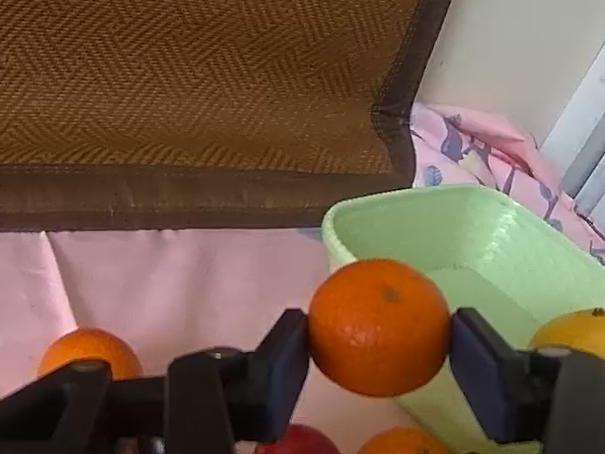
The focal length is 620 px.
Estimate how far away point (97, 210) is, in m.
0.281
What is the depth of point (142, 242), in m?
0.286
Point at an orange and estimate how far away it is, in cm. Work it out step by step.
Pixel: (379, 321)
Edges: (308, 328), (449, 328)
Span in the image = 449 - 308 = 141 px
Physical span ≈ 3.4 cm
Distance = focal length * physical span / span in the image = 620 * 3.4 / 141 = 15.0 cm
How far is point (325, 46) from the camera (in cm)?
39.6
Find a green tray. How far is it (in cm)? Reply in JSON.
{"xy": [495, 258], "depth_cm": 37.7}
